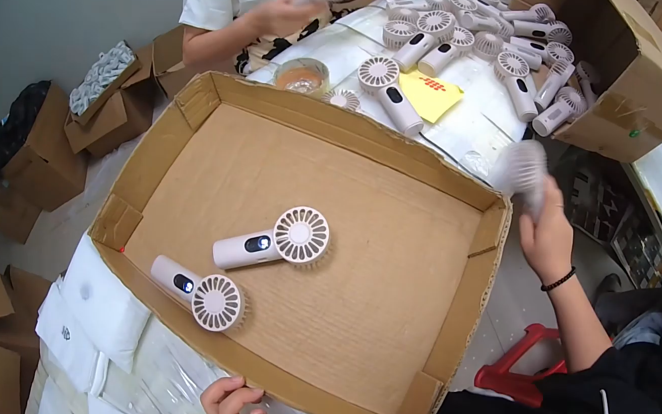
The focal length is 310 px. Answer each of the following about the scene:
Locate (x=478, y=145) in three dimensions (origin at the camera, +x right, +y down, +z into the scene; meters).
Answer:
(0.214, -0.093, 0.412)

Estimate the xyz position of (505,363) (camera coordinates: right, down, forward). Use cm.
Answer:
(57.5, 53.1, 82.3)

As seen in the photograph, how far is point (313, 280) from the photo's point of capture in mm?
356

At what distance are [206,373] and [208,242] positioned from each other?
168 millimetres

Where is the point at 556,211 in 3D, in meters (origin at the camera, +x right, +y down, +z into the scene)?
(0.286, 0.004, 0.319)

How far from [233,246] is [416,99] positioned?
1.083 ft

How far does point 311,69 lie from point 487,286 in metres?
0.393

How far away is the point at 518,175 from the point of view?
0.315 metres

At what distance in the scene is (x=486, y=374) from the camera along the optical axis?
2.832ft

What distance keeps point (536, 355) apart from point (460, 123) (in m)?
0.904

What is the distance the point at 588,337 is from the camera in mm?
258

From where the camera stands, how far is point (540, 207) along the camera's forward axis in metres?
0.329

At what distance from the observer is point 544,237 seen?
0.324 metres

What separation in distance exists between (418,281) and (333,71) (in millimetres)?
357

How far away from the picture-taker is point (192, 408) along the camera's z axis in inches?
11.90

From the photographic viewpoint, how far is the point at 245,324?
13.33 inches

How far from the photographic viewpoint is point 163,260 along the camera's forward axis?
1.122ft

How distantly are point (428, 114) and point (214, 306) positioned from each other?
1.244 ft
